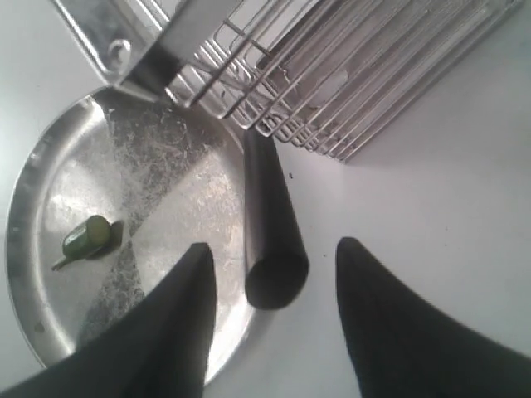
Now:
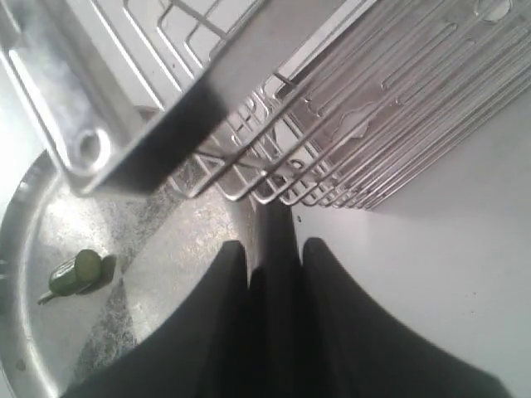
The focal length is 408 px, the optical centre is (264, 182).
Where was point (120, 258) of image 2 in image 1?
[128, 222]
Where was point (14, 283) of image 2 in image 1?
[27, 253]
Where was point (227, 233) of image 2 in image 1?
[226, 192]
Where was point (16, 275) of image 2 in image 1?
[29, 246]
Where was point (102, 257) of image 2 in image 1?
[110, 223]
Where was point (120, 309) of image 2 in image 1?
[131, 269]
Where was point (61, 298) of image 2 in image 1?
[74, 263]
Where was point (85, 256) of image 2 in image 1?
[95, 221]
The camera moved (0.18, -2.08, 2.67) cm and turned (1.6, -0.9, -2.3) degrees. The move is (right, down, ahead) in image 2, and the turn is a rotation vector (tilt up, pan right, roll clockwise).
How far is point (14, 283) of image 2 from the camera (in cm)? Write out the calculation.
Same point in image 1: (27, 253)
Lens distortion: small
Corrected for the turn = (27, 253) rotated by (-1.6, 0.9, 2.3) degrees = (31, 255)
Parallax in y = 255 − 283 = -28 px
Pixels from centre = 255 − 182 = 73 px
Depth = (focal length × move down − pixels from centre × move ahead) / parallax = (408 × (-2.08) − 73 × 2.67) / (-28) = (-848.64 − 194.91) / (-28) = -1043.55 / (-28) = 37.3 cm
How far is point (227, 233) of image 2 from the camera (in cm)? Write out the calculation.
Same point in image 1: (226, 192)
Lens distortion: small
Corrected for the turn = (226, 192) rotated by (-1.6, 0.9, 2.3) degrees = (232, 202)
Parallax in y = 202 − 233 = -31 px
Pixels from centre = 202 − 182 = 20 px
Depth = (focal length × move down − pixels from centre × move ahead) / parallax = (408 × (-2.08) − 20 × 2.67) / (-31) = (-848.64 − 53.4) / (-31) = -902.04 / (-31) = 29.1 cm
